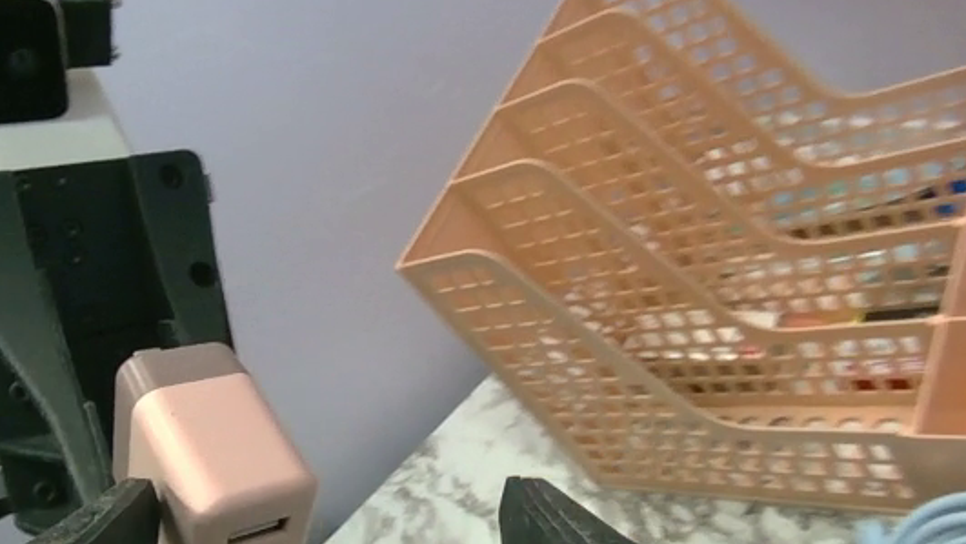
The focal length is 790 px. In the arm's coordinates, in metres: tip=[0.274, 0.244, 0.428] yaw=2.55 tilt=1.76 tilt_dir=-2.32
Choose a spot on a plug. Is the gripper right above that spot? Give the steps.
Plug: at (211, 479)
Going straight down, the gripper lands at: (333, 490)
Offset right in the picture ≈ -0.012 m
Offset up in the picture ≈ -0.006 m
Picture right, in the arm's axes = (cos(yaw), sin(yaw)) = (cos(2.55), sin(2.55)) = (-0.830, 0.558)
Picture up, in the arm's axes = (-sin(yaw), cos(yaw)) = (-0.558, -0.830)
Move = offset right × picture right + offset up × picture up = -0.012 × (-0.830, 0.558) + (-0.006) × (-0.558, -0.830) = (0.013, -0.002) m
Target = tip + move = (0.274, 0.244) + (0.013, -0.002) = (0.287, 0.242) m
Distance to move = √(0.013² + (-0.002)²) = 0.013 m
Lined up (within 0.02 m)? 0.013 < 0.02, so yes
